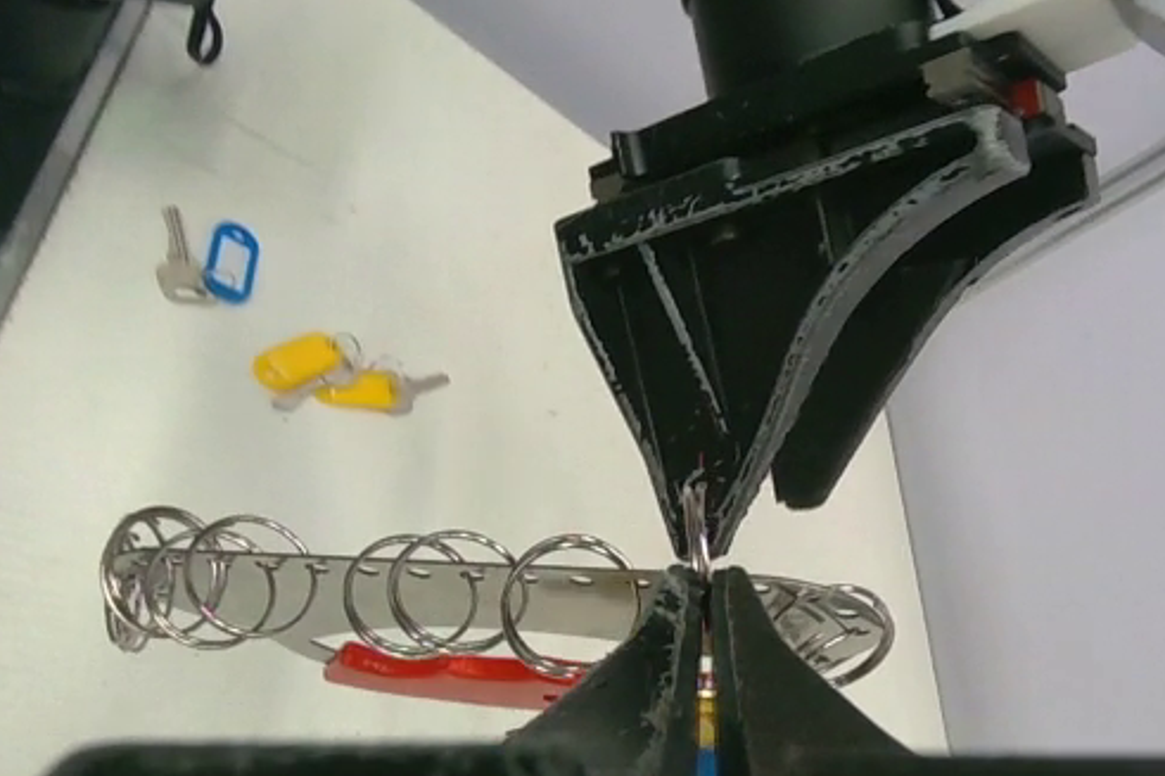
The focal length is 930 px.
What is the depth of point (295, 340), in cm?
45.4
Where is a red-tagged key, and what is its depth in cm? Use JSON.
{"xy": [494, 682], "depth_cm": 17.4}
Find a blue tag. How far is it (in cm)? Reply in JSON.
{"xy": [231, 250], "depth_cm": 45.0}
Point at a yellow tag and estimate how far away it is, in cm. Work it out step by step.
Location: (300, 361)
Opposite edges: (260, 381), (336, 343)
Span in the image = √((336 - 260)² + (381 - 343)²) = 85 px
True span ≈ 4.3 cm
Distance = focal length × true span / span in the image = 930 × 4.3 / 85 = 47.0 cm
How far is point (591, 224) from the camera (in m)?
0.206
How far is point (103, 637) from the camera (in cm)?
34.5
